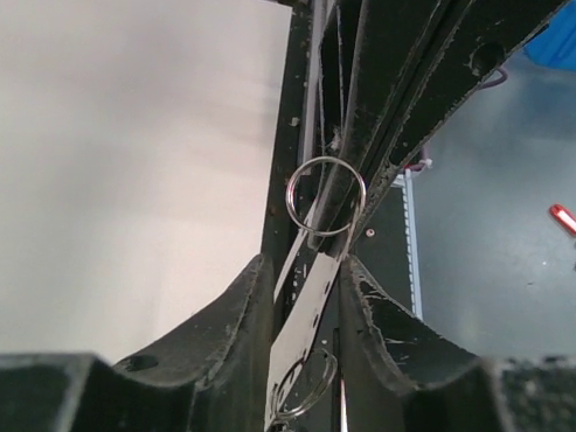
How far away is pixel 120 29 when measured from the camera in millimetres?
621

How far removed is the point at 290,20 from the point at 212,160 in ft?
0.94

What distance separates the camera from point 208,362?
75 mm

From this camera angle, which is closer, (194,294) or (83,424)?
(83,424)

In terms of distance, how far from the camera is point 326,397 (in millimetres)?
426

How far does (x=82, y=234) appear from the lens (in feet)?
1.52

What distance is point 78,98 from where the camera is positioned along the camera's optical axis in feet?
1.80

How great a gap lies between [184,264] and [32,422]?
0.45 m

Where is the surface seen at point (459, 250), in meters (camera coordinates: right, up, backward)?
(0.186, -0.037, -0.537)

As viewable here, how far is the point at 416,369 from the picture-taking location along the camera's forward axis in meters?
0.07

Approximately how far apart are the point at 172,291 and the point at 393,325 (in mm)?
384

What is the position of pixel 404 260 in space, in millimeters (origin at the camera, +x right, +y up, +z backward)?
(121, -46, -515)

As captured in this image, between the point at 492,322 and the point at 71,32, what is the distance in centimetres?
57.6

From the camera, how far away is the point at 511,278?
0.53 metres

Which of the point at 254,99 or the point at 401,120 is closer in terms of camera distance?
the point at 401,120

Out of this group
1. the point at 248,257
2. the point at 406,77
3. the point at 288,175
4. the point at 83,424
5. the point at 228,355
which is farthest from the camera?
the point at 288,175

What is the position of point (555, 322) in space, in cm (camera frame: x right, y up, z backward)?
(27.9, -11.1, -51.1)

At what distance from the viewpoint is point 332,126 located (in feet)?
0.58

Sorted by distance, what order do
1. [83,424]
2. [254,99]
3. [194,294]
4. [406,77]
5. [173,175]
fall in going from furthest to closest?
[254,99]
[173,175]
[194,294]
[406,77]
[83,424]

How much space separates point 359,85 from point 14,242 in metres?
0.41

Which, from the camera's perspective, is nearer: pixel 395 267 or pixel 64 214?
pixel 64 214

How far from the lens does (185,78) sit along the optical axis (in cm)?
60.0

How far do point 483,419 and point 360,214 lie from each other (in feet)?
0.39
